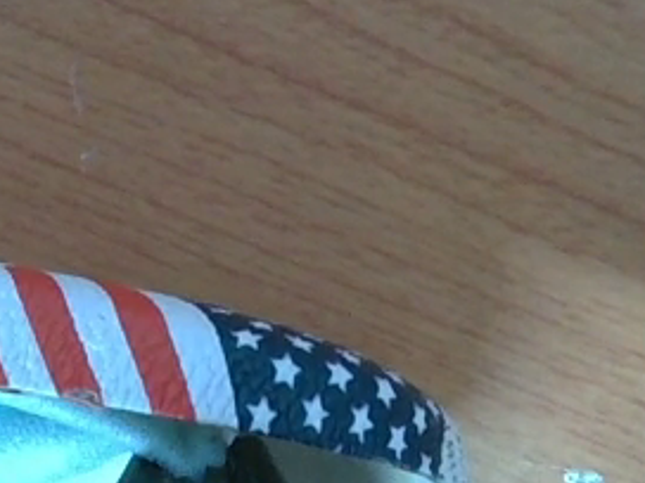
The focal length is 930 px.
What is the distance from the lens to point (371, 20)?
0.120m

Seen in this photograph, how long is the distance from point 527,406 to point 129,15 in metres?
0.075

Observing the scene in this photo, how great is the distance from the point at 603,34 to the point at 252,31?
0.044 meters

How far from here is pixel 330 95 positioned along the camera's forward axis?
12.3cm

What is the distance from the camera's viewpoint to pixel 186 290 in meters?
0.133

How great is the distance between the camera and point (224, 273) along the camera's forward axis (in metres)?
0.132

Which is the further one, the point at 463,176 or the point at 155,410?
the point at 463,176

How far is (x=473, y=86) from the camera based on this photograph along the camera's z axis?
0.119 metres

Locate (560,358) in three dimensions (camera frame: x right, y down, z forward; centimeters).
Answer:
(3.0, 1.5, 12.5)

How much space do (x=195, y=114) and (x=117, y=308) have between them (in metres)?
0.048

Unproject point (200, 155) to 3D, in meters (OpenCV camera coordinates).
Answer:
(-0.017, -0.012, 0.128)

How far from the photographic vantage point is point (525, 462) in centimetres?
12.9

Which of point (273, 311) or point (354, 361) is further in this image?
point (273, 311)

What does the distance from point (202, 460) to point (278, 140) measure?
0.164ft

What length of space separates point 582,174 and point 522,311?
1.9 centimetres

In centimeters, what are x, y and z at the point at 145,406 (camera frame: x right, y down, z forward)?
(-1.5, 1.4, 8.1)

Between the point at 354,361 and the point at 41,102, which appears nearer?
the point at 354,361

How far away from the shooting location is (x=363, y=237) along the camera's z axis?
0.415 ft

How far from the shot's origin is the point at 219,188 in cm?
12.9

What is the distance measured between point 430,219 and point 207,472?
50 mm

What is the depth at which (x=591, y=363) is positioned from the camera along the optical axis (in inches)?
4.90
